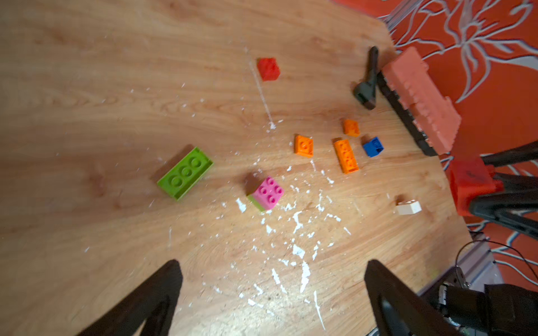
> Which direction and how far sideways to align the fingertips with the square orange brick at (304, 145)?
6 centimeters to the right
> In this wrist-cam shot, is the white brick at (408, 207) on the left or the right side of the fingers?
right
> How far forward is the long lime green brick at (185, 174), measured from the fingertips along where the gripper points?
15 centimeters
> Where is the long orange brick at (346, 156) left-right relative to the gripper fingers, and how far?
15 centimeters to the right
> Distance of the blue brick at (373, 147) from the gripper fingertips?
39 centimeters
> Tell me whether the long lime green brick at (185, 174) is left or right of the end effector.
left
